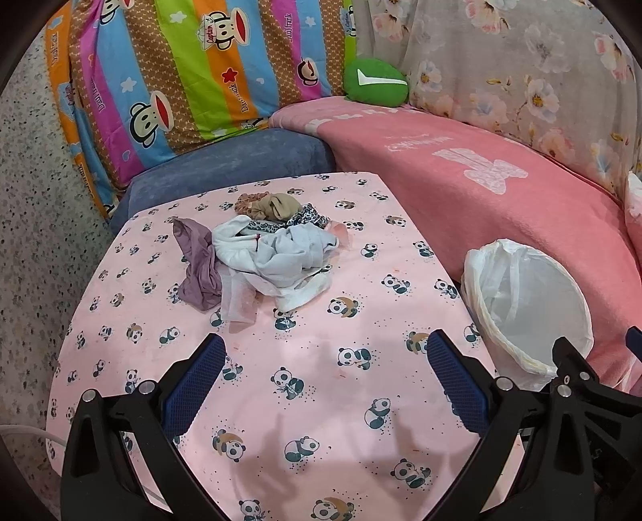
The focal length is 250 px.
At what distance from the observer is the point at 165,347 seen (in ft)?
0.81

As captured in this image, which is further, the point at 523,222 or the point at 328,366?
the point at 523,222

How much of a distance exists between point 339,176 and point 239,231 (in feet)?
0.97

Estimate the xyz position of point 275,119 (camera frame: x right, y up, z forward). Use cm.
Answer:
(-22.9, 64.1, 95.6)

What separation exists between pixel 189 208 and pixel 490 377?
1.896 ft

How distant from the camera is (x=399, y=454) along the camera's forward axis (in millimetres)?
164

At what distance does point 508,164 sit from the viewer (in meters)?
0.52

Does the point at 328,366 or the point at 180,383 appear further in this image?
the point at 328,366

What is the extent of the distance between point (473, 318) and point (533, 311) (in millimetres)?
237

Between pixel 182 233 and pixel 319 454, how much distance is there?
30.0cm

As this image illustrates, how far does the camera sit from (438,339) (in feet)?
0.32

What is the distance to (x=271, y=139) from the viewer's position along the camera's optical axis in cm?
83.8

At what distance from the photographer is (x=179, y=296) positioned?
11.75 inches

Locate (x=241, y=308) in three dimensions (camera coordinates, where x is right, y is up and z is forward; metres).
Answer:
(-0.094, -0.051, 0.257)

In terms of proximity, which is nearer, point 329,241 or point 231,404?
point 231,404

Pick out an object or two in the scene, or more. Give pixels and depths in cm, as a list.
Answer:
- striped monkey-print quilt (181,80): 59.8 cm
- pink panda-print table cover (321,401): 20.8 cm
- purple rag (199,263): 27.3 cm

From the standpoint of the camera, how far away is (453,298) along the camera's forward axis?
0.28 m

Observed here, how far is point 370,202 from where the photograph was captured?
0.45m
